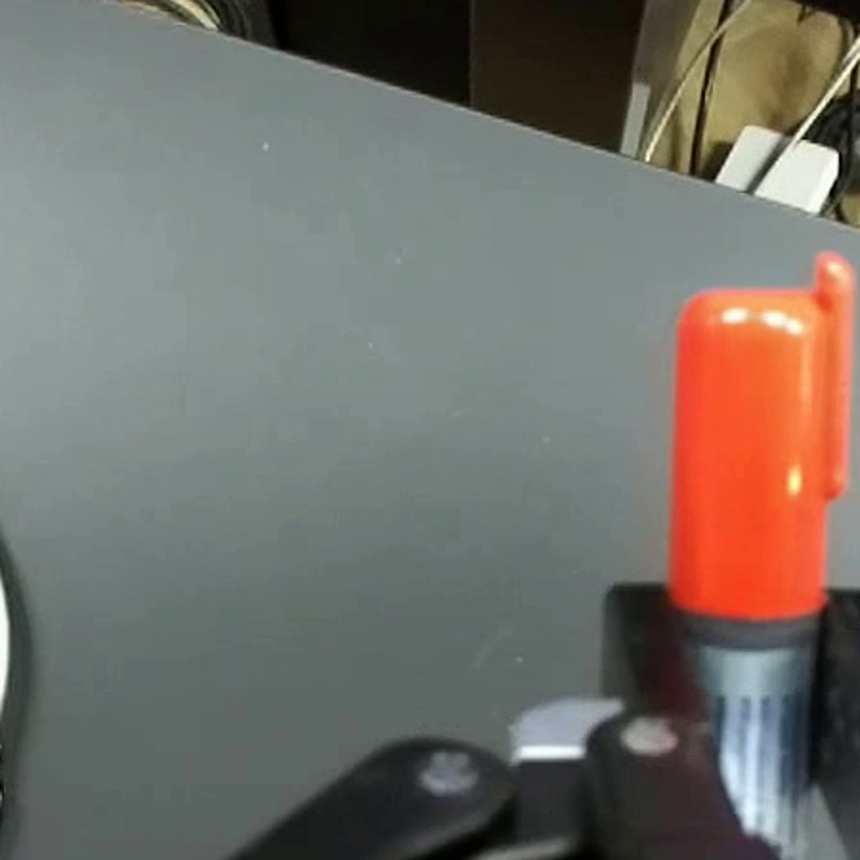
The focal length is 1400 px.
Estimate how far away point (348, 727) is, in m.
0.36
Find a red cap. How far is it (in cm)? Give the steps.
Position in the image: (759, 450)
Endpoints: (754, 620), (766, 291)
Span in the image = sqrt((766 - 754)^2 + (620 - 291)^2) = 329 px
True span: about 3.8 cm
Distance from the camera = focal length * true span / span in the image = 1400 * 3.8 / 329 = 16.2 cm
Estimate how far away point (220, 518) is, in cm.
37.5
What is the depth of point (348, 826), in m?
0.11
